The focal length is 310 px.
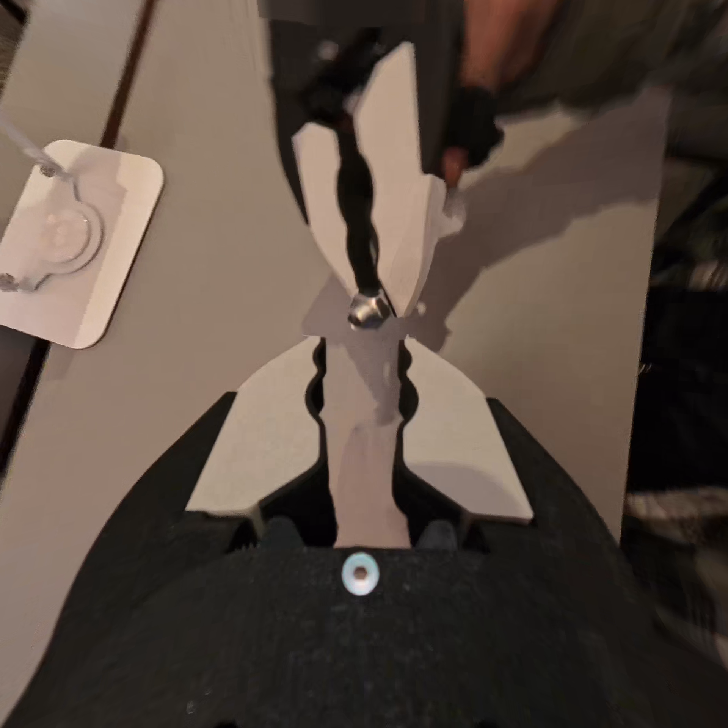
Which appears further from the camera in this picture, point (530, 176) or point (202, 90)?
point (202, 90)

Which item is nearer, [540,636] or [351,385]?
[540,636]

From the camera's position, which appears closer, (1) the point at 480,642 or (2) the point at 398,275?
(1) the point at 480,642

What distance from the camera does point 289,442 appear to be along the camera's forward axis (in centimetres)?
7.7

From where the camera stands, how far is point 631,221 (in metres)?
0.286

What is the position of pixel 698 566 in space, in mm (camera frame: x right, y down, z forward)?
(295, 178, 269)

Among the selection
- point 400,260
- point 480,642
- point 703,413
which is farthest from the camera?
point 703,413

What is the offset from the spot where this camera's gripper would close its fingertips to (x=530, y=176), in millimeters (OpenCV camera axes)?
(165, -175, 158)

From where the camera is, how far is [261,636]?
0.140 feet

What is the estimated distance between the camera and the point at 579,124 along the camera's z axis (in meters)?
0.302

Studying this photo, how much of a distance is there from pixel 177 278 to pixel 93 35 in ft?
1.146

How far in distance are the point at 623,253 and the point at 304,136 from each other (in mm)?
305

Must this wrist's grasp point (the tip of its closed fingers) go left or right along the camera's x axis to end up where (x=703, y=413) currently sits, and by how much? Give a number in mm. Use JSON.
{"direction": "right", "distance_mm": 288}

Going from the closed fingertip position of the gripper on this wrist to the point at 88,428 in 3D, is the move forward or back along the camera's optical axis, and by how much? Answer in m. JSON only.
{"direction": "forward", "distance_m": 0.170}

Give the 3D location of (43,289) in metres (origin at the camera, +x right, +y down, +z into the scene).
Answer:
(-0.355, -0.083, 0.338)

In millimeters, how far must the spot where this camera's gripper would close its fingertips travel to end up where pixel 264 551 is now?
101

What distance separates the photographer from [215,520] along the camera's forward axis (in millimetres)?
61

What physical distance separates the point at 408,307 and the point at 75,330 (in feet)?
1.248

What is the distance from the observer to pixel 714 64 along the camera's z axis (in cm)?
19.3

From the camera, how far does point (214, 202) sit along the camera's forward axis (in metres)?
0.335

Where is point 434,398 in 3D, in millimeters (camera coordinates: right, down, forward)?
(21, 11, 93)

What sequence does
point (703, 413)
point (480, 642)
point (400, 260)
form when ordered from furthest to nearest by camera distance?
point (703, 413), point (400, 260), point (480, 642)

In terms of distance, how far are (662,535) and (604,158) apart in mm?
353

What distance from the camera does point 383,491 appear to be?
0.278 m

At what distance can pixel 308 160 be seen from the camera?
140 mm

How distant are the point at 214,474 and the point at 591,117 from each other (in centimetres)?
43.9

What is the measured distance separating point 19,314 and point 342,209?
422mm
